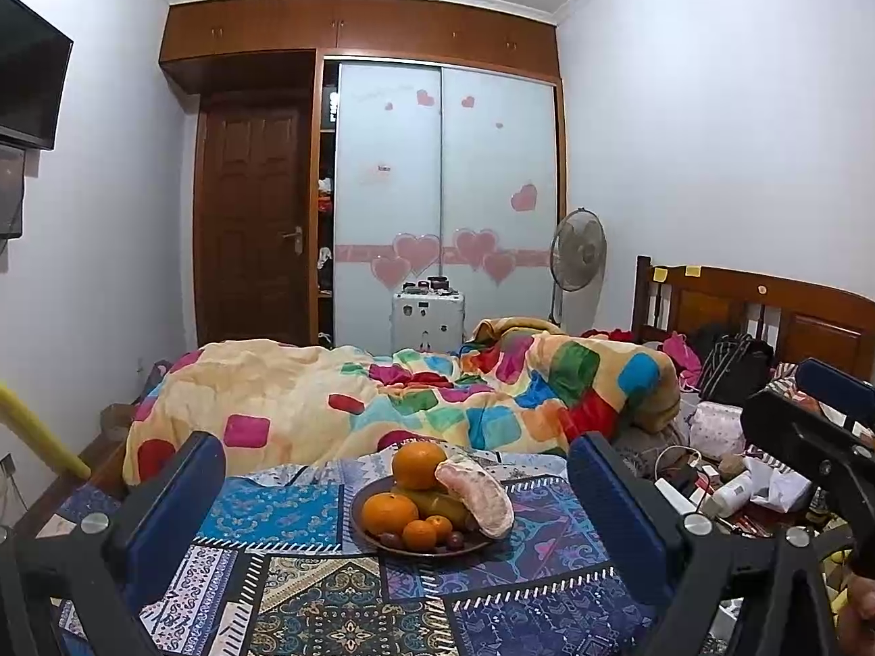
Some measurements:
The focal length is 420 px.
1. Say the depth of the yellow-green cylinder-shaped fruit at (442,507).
441 millimetres.
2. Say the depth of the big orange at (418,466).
457 millimetres.
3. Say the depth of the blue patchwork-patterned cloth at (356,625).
294 millimetres.
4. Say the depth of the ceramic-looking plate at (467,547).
394 millimetres.
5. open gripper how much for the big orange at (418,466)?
55 millimetres.
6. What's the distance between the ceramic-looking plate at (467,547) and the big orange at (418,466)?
112 millimetres.
